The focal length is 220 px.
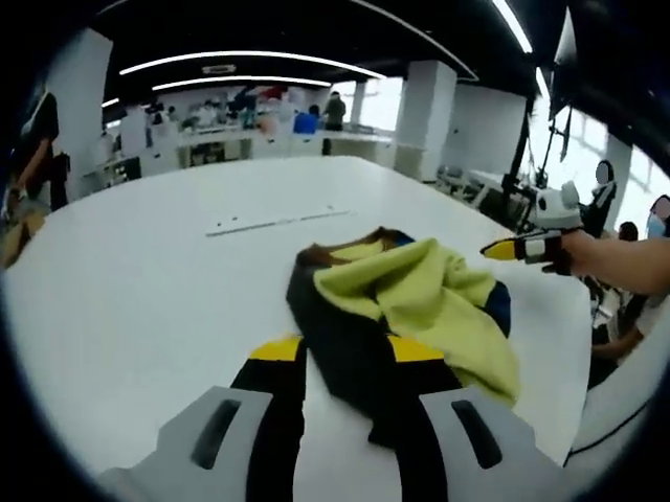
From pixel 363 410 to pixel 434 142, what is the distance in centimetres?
441.7

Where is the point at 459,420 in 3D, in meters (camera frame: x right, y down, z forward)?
(0.035, 0.054, 0.045)

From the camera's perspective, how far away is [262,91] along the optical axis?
4.564m

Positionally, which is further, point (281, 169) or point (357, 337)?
point (281, 169)

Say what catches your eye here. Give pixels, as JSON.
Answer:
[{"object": "white table", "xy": [136, 303]}]

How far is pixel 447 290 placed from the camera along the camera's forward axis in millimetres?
221

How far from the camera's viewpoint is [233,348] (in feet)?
0.568

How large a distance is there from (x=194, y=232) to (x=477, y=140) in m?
4.789

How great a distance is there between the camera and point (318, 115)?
363.4 cm

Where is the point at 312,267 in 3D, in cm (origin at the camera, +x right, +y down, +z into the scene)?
(-4.0, 2.6, 27.3)

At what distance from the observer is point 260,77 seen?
4.126 m

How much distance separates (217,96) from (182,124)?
1219 millimetres

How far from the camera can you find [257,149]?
194.9cm

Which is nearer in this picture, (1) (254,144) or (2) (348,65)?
(1) (254,144)

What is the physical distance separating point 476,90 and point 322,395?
17.126 ft

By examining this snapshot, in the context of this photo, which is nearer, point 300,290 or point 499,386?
point 499,386

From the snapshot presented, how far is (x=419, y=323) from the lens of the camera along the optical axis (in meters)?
0.196

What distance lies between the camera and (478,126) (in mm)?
3371
